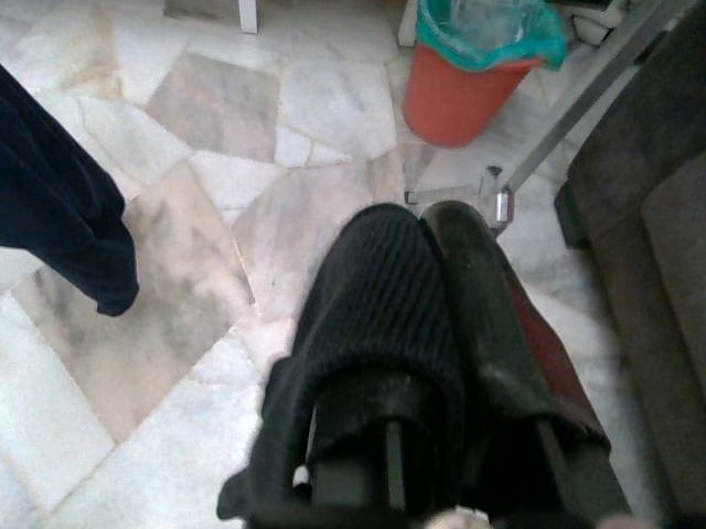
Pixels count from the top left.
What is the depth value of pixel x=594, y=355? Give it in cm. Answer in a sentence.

The depth of pixel x=594, y=355 is 82.5 centimetres.

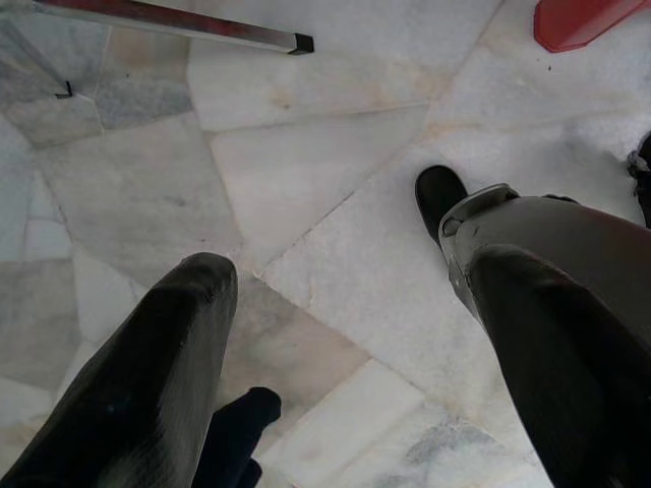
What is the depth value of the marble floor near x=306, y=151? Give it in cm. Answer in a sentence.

The depth of the marble floor near x=306, y=151 is 62.0 centimetres.

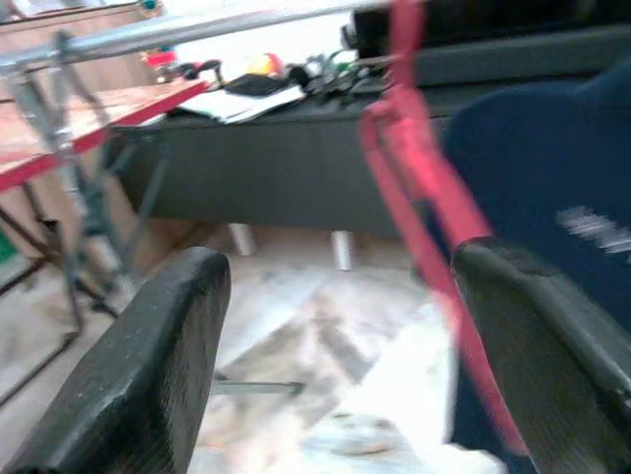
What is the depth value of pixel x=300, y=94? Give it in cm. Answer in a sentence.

The depth of pixel x=300, y=94 is 104.2 centimetres.

